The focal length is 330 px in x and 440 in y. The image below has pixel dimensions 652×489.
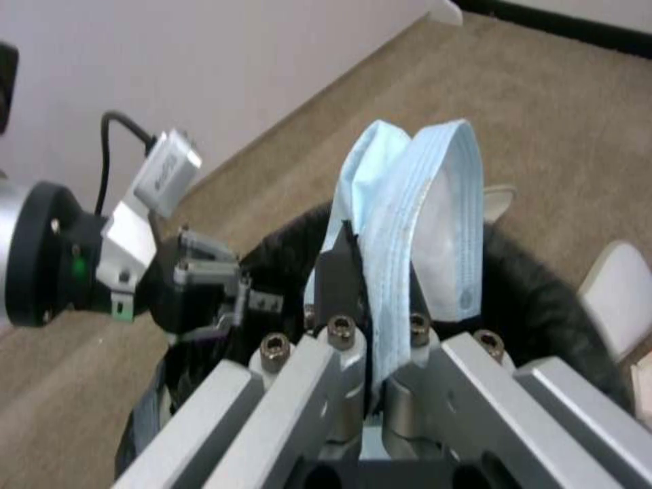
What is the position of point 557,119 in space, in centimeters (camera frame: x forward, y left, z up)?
(85.6, -60.4, 24.4)

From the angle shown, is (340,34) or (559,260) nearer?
(559,260)

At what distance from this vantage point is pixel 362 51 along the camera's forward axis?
1099 millimetres

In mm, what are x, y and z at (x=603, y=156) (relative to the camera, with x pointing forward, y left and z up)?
(763, -646, 153)

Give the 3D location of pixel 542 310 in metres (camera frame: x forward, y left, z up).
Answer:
(0.145, -0.096, -0.022)

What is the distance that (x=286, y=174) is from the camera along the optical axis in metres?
0.870

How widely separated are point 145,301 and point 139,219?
0.040m

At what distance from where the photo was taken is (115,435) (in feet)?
1.775

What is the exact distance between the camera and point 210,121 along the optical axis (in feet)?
2.678

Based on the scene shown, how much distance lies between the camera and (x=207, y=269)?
219 millimetres

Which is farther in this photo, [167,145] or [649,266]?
[649,266]

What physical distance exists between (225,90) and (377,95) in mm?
464

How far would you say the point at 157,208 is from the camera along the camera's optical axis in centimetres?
21.8

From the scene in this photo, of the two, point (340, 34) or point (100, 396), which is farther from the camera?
point (340, 34)

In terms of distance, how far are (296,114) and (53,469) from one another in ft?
2.714

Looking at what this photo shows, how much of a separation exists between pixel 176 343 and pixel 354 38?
1.014m

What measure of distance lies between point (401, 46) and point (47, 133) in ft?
3.411

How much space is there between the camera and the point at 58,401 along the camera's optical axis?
0.586 meters

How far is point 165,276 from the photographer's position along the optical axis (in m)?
0.207

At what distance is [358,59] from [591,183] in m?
0.710

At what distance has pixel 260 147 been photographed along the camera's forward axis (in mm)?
947

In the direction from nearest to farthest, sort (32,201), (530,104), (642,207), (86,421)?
1. (32,201)
2. (86,421)
3. (642,207)
4. (530,104)

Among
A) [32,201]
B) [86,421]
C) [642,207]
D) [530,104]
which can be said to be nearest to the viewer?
[32,201]
